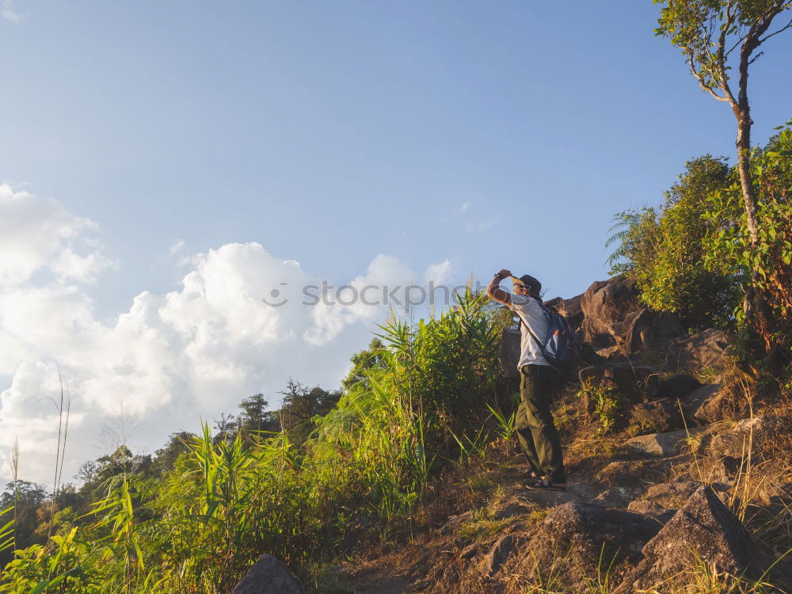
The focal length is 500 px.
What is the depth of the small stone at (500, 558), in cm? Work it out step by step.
Edges: (516, 535), (484, 573)
Actual size ≈ 35.1 cm
Apparent size = √((516 - 484)² + (573 - 535)²) = 50 px
Depth = focal length · actual size / apparent size = 500 · 35.1 / 50 = 351.0 cm
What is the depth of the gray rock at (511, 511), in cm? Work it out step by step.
Edges: (492, 516), (528, 507)
Actual size ≈ 32.1 cm
Apparent size = √((528 - 492)² + (516 - 507)²) = 37 px
Depth = focal length · actual size / apparent size = 500 · 32.1 / 37 = 433.8 cm
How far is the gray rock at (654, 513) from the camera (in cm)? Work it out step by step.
Edges: (629, 503), (672, 516)
Actual size ≈ 34.6 cm
Apparent size = √((672 - 629)² + (516 - 503)²) = 45 px
Depth = focal length · actual size / apparent size = 500 · 34.6 / 45 = 384.4 cm
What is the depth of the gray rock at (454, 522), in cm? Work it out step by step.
Edges: (439, 531), (473, 511)
Actual size ≈ 34.7 cm
Apparent size = √((473 - 439)² + (531 - 511)²) = 39 px
Depth = focal length · actual size / apparent size = 500 · 34.7 / 39 = 444.9 cm
